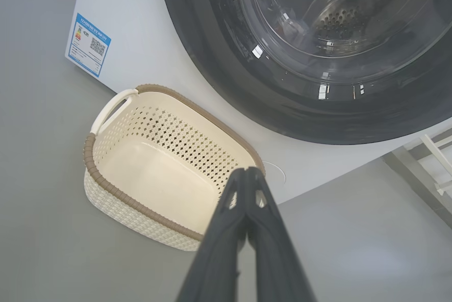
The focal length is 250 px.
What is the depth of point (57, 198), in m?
0.370
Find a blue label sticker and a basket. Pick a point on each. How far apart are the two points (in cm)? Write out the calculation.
Blue label sticker: pixel (91, 42), depth ≈ 43.5 cm
Basket: pixel (163, 153), depth ≈ 53.8 cm
Difference in the image plane ≈ 22.7 cm
Depth difference = 53.8 - 43.5 = 10.3 cm
Distance = √(difference in the image plane² + depth difference²) = √(22.7² + 10.3²) = 24.9 cm
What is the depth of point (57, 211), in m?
0.361
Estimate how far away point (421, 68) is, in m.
0.334
